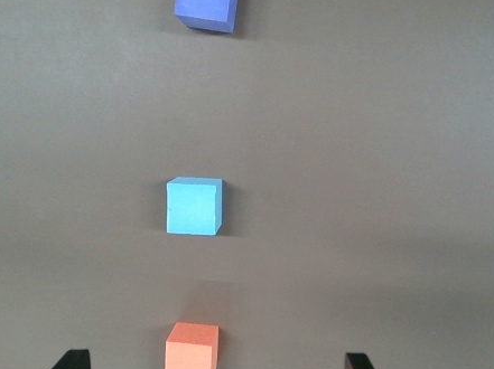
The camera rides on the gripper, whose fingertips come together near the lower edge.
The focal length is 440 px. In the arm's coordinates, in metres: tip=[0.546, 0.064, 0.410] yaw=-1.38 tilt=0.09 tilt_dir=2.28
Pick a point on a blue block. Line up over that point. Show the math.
Blue block: pixel (194, 197)
Going straight down, the gripper lands at: (262, 201)
Error right in the image ≈ -0.078 m
Error up in the image ≈ 0.014 m
Image right, in the arm's axes = (cos(yaw), sin(yaw)) = (cos(-1.38), sin(-1.38)) = (0.190, -0.982)
Image up, in the arm's axes = (-sin(yaw), cos(yaw)) = (0.982, 0.190)
Move = error right × image right + error up × image up = -0.078 × (0.190, -0.982) + 0.014 × (0.982, 0.190) = (-0.001, 0.079) m
Target = tip + move = (0.546, 0.064) + (-0.001, 0.079) = (0.545, 0.143) m
Distance to move = √((-0.001)² + 0.079²) = 0.079 m
Lined up before the move (within 0.02 m)? 0.079 ≥ 0.02, so no
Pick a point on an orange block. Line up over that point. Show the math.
Orange block: pixel (192, 343)
Going straight down, the gripper lands at: (262, 201)
Error right in the image ≈ -0.089 m
Error up in the image ≈ -0.178 m
Image right, in the arm's axes = (cos(yaw), sin(yaw)) = (cos(-1.38), sin(-1.38)) = (0.190, -0.982)
Image up, in the arm's axes = (-sin(yaw), cos(yaw)) = (0.982, 0.190)
Move = error right × image right + error up × image up = -0.089 × (0.190, -0.982) + (-0.178) × (0.982, 0.190) = (-0.192, 0.054) m
Target = tip + move = (0.546, 0.064) + (-0.192, 0.054) = (0.354, 0.118) m
Distance to move = √((-0.192)² + 0.054²) = 0.199 m
Lined up before the move (within 0.02 m)? 0.199 ≥ 0.02, so no
